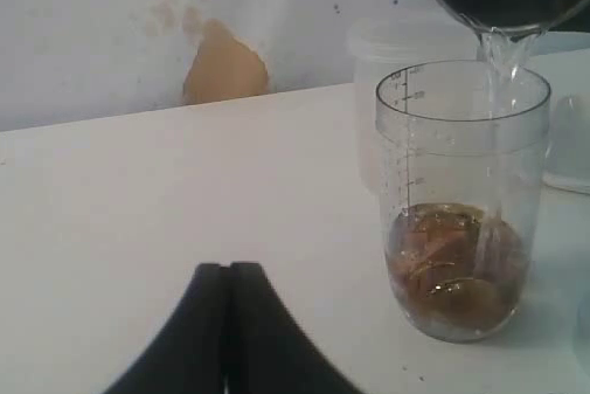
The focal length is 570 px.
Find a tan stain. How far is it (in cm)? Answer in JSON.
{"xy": [223, 68], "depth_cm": 72.1}
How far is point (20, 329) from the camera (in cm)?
40.1
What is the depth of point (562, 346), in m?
0.333
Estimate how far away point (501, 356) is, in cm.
33.2
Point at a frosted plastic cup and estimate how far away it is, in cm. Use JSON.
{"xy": [388, 50], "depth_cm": 41.7}
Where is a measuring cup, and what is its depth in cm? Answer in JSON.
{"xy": [460, 204], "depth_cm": 29.3}
